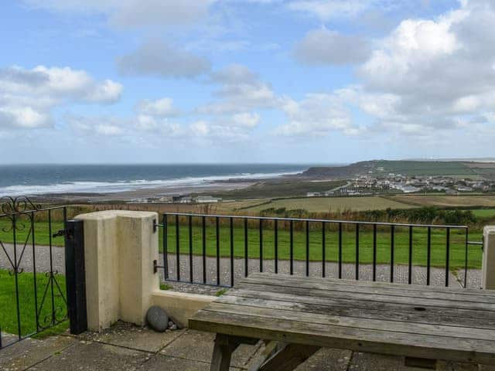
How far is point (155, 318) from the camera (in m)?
4.891
